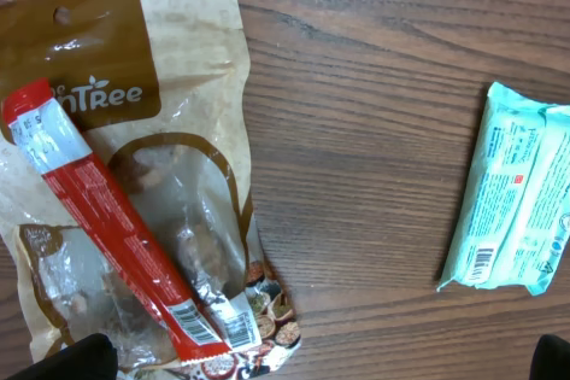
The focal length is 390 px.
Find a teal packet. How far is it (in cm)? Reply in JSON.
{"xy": [545, 140], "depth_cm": 21.8}
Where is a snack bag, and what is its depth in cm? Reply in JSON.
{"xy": [140, 59], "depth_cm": 17.9}
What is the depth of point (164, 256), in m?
0.191
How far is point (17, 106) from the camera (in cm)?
16.0
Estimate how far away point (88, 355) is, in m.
0.083
